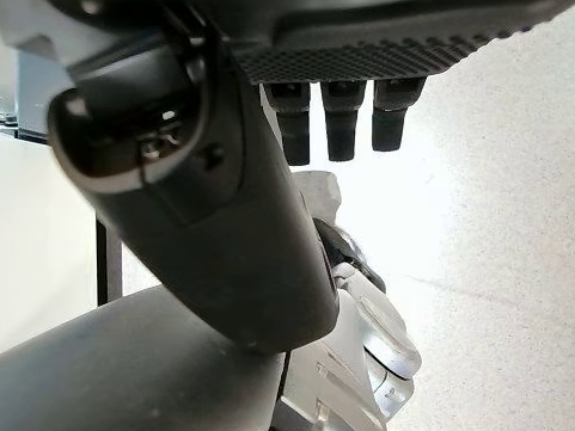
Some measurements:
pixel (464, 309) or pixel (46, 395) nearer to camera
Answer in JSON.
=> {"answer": "pixel (46, 395)"}
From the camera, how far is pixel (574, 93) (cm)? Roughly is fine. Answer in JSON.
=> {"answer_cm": 56}
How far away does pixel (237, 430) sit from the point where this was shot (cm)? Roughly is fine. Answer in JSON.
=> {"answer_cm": 9}
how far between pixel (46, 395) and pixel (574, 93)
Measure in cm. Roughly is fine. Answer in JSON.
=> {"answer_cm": 74}
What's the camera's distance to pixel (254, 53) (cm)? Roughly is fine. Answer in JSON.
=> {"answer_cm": 7}
